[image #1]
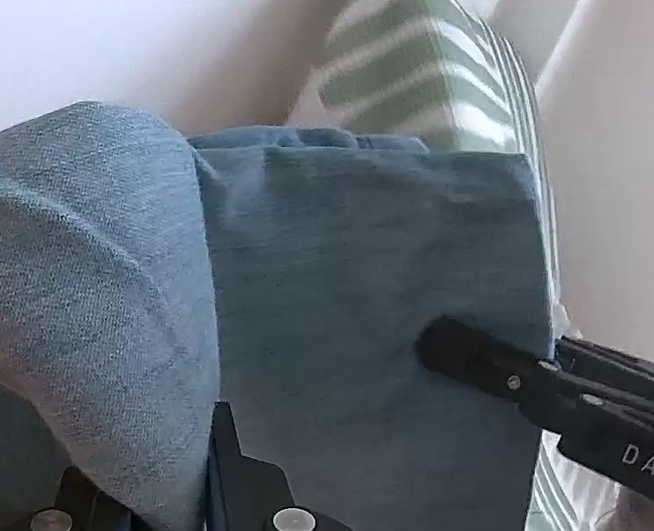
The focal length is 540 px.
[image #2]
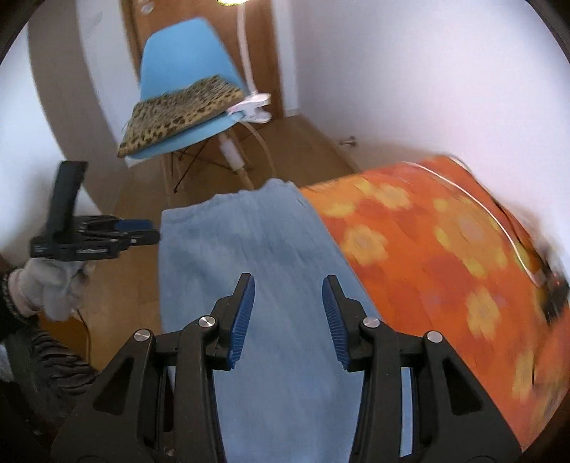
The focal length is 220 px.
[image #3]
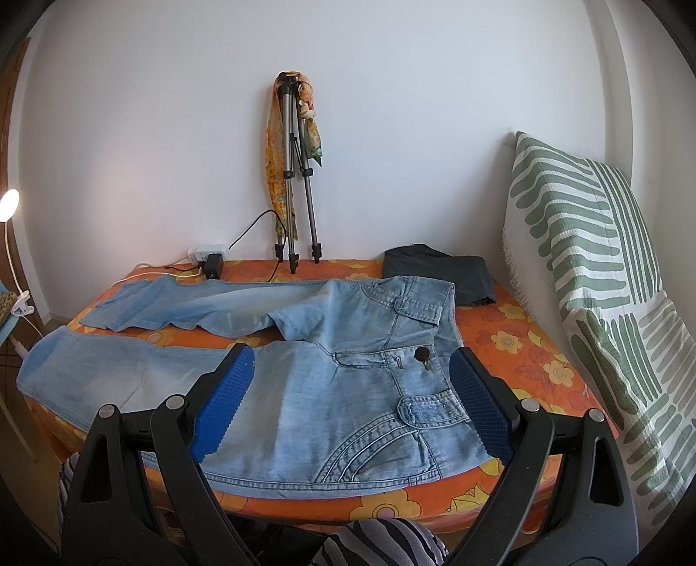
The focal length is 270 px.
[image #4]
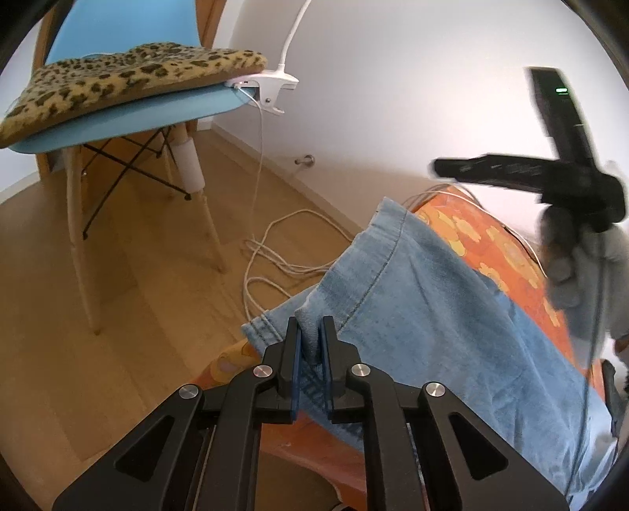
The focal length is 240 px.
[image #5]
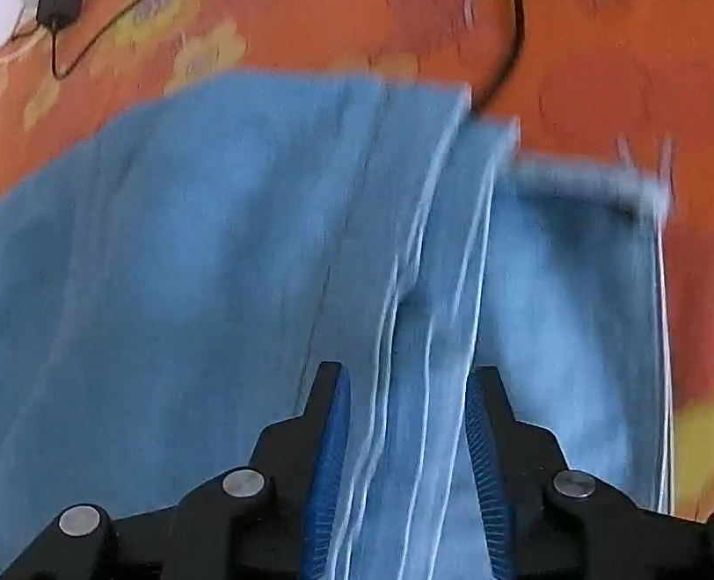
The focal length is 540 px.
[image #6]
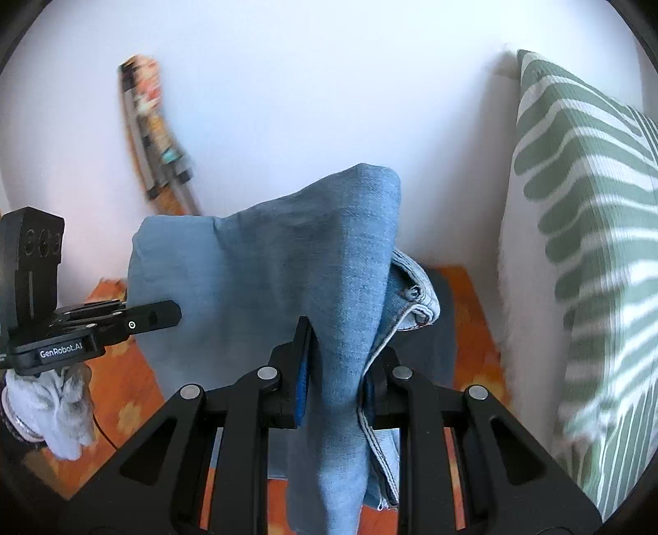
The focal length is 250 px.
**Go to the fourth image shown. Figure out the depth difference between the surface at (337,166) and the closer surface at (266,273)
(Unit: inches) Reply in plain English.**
It's 6.4 in deeper.

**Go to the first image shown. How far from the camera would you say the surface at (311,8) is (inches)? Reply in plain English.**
The camera is 19.8 in from the surface at (311,8).

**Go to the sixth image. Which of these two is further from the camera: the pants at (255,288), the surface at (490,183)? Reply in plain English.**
It would be the surface at (490,183).

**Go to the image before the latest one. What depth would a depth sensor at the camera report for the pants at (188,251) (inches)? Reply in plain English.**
Looks like 7.8 in.

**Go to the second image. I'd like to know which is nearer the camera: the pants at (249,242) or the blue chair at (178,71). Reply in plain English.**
The pants sit closer.

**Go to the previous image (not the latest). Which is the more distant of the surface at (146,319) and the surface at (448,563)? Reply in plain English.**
The surface at (146,319) is further away.

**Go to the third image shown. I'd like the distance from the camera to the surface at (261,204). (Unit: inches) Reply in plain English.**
I'd say 27.2 in.

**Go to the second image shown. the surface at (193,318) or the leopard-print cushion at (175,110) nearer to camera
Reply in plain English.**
The nearer one is the surface at (193,318).

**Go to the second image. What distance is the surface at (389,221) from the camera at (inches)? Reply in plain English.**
About 11.8 in from the camera.

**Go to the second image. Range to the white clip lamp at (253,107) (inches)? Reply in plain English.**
Estimated at 18.6 in.

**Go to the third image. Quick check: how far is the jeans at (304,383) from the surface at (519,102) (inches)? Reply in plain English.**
Close to 34.3 in.

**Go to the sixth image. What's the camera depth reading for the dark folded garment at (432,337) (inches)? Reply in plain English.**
Close to 11.4 in.

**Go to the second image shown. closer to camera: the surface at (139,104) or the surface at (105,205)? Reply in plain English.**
the surface at (139,104)

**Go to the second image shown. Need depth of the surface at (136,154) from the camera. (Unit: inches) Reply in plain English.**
Roughly 18.2 in.

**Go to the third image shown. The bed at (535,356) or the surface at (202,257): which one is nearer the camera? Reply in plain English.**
The bed at (535,356) is in front.

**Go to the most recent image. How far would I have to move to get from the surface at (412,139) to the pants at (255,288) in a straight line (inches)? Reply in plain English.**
Around 12.6 in.

